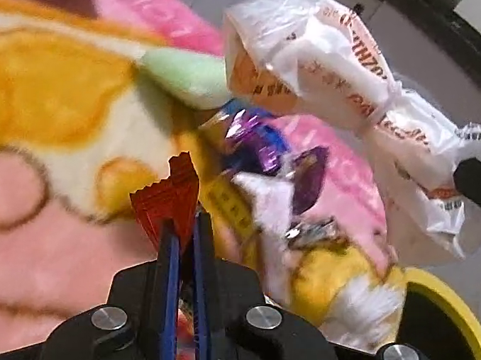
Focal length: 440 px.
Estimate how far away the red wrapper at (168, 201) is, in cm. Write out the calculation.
True size ~ 2.0 cm
Endpoints: (130, 201), (198, 201)
Apparent size = 198 - 130 = 68 px
Distance from the camera = focal length * true size / apparent size = 440 * 2.0 / 68 = 12.9 cm
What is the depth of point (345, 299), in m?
0.256
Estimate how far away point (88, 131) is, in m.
0.290
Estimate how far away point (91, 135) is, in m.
0.289
